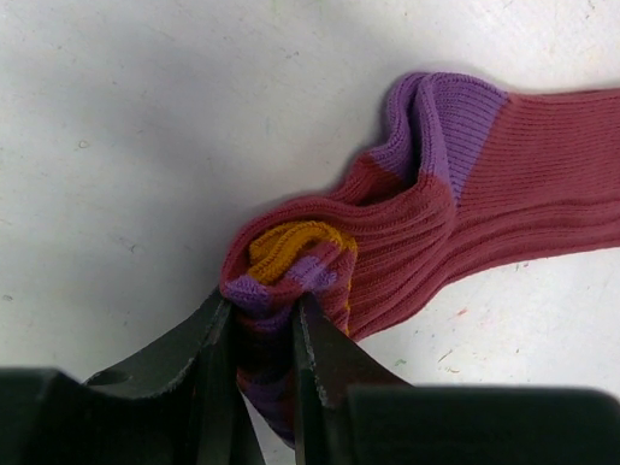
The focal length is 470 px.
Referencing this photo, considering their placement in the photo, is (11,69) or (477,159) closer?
(11,69)

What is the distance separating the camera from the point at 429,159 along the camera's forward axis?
15.3 cm

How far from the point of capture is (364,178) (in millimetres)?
156

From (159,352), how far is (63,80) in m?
0.069

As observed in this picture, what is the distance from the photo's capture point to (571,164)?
0.653 ft

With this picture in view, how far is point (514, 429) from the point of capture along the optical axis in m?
0.033

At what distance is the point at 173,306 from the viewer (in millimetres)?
152

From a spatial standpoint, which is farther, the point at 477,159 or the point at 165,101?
the point at 477,159

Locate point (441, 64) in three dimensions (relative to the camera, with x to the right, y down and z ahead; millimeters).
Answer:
(43, -56, 158)

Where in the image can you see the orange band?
[294,246]

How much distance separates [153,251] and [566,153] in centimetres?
16.5

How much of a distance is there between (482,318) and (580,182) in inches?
3.18

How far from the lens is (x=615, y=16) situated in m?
0.187

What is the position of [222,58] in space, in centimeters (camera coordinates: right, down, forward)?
(-2.3, -4.6, 12.4)

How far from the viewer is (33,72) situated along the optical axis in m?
0.105

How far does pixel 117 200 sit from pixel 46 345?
0.168 ft

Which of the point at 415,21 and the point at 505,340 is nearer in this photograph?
the point at 415,21

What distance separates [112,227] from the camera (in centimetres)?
13.0
